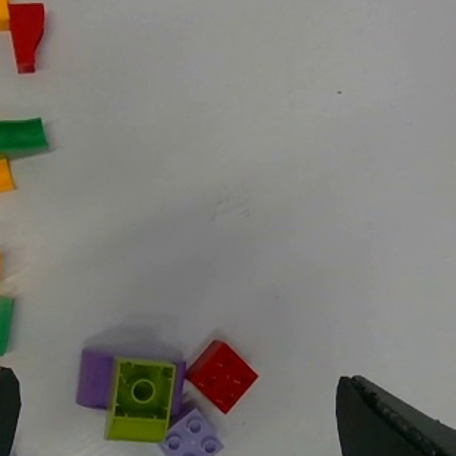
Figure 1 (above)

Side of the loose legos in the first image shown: left.
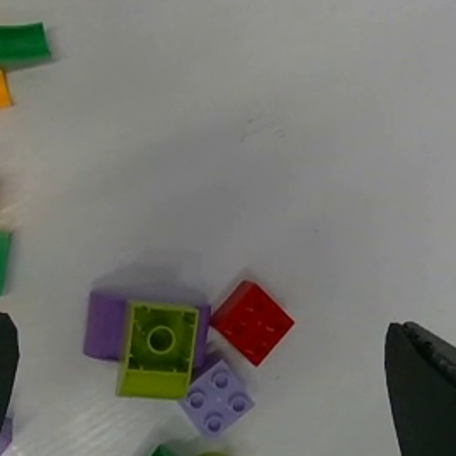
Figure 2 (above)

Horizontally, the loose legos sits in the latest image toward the left.
